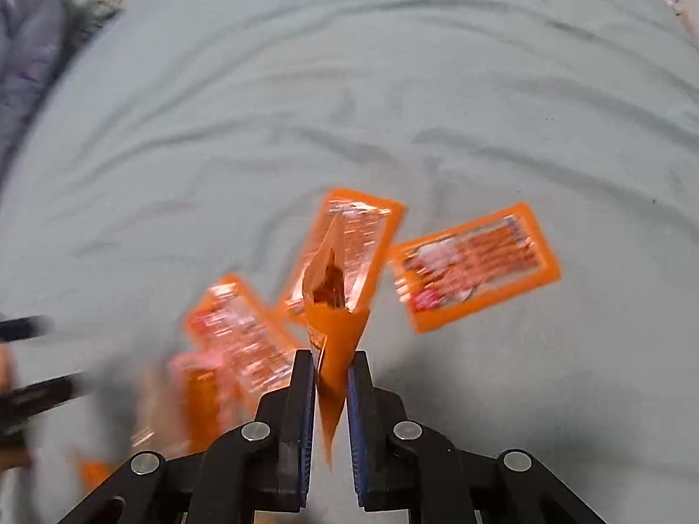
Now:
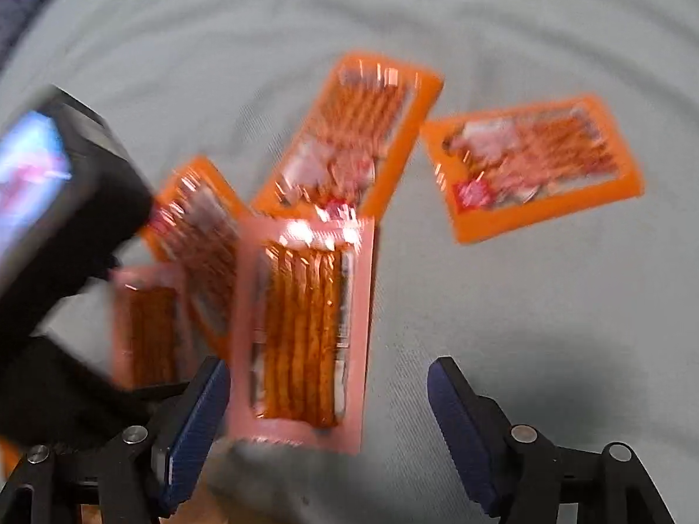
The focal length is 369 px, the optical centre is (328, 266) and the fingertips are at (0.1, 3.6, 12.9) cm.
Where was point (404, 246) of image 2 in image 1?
[379, 338]
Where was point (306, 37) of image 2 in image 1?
[302, 168]
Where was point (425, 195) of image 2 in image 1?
[393, 301]
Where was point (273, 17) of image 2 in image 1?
[270, 144]
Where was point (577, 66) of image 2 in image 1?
[514, 177]
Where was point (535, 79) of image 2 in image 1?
[478, 194]
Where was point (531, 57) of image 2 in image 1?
[475, 176]
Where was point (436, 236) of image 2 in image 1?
[400, 329]
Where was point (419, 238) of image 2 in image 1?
[392, 331]
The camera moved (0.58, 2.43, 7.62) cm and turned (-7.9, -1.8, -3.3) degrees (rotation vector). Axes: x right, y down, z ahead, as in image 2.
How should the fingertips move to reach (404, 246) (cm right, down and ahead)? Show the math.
In image 1: (379, 338)
Lens distortion: small
With the camera's turn undone = (379, 338) rotated by (7.9, 1.8, 3.3) degrees = (387, 290)
Parallax in y = 290 − 246 = 44 px
Pixels from centre = 290 − 266 = 24 px
Depth = (focal length × move down − pixels from centre × move ahead) ÷ parallax = (369 × 2.43 − 24 × 7.62) ÷ 44 = (896.67 − 182.88) ÷ 44 = 713.79 ÷ 44 = 16.2 cm
Right of the camera = (x − centre x) × depth ÷ focal length = (404 − 328) × 16.2 ÷ 369 = 3.3 cm
Down from the camera = (y − centre y) × depth ÷ focal length = (246 − 266) × 16.2 ÷ 369 = -0.9 cm
From the fingertips = (right, down, depth) − fingertips = (3.3, -0.9, 16.2) − (0.1, 3.6, 12.9) = (3.2, -4.5, 3.3) cm
Would the fingertips close on that exact spot? no
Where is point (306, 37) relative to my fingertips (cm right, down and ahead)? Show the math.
In image 1: (302, 168)
Lens distortion: too large to triangulate
Depth by eye ≈ 19.5 cm
Right of the camera ≈ -1.4 cm
Down from the camera ≈ -14.0 cm
From the fingertips = (right, down, depth) − fingertips = (-1.4, -14.0, 19.5) − (0.1, 3.6, 12.9) = (-1.5, -17.6, 6.6) cm
Would the fingertips close on that exact spot? no
